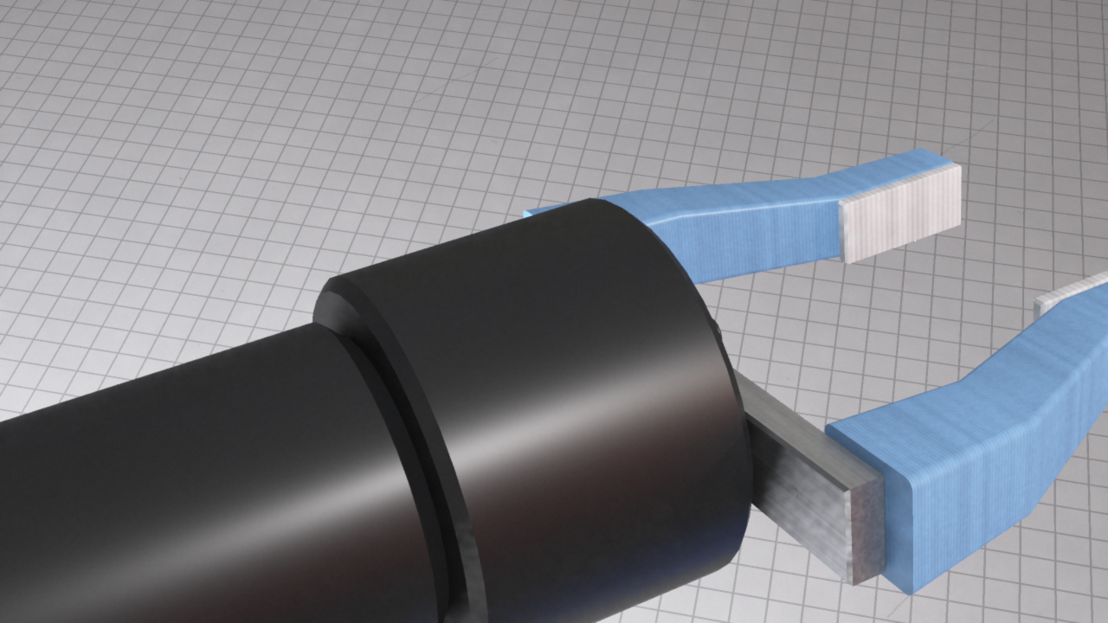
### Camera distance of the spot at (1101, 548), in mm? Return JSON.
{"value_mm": 660}

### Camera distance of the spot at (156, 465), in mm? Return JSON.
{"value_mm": 182}

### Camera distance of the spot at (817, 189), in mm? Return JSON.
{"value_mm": 268}

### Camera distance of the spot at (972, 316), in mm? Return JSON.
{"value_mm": 753}

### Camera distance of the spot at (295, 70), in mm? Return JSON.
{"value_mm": 891}

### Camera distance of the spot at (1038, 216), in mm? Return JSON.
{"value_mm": 801}

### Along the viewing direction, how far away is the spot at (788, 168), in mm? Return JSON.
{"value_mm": 828}

